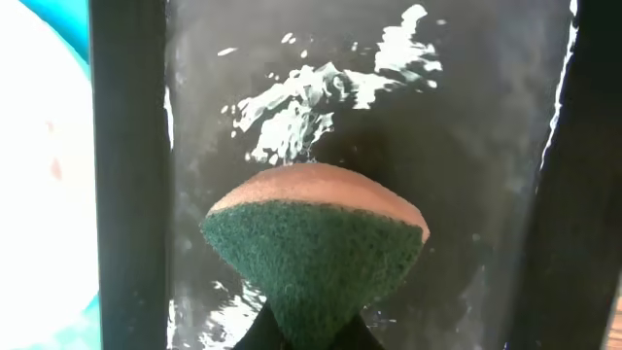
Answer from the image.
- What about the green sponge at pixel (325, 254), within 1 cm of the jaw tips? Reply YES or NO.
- NO.
